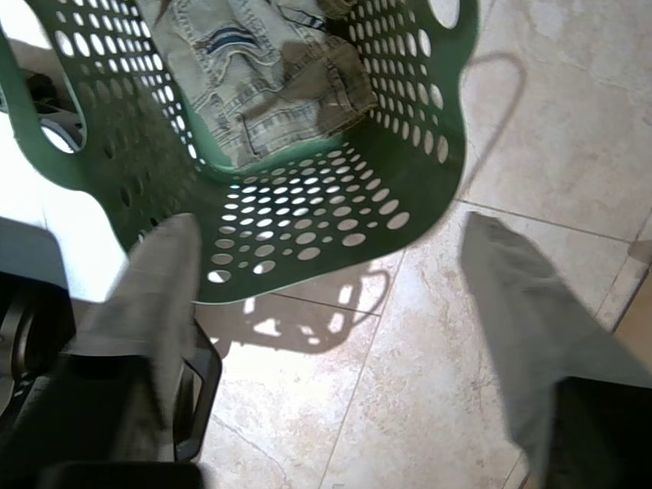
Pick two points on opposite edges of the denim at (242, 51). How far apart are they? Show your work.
Real size ≈ 22.8 cm
Opposite edges: (174, 77), (346, 14)
Apparent size = √((346 − 174)² + (77 − 14)²) = 183 px
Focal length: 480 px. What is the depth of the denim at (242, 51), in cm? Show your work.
Depth = focal length × real size / apparent size = 480 × 22.8 / 183 = 59.8 cm
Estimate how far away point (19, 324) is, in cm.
51.8
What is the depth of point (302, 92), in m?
0.572
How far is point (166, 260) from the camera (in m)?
0.103
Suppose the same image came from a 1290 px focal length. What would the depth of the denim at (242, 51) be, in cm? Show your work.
Depth = focal length × real size / apparent size = 1290 × 22.8 / 183 = 160.7 cm
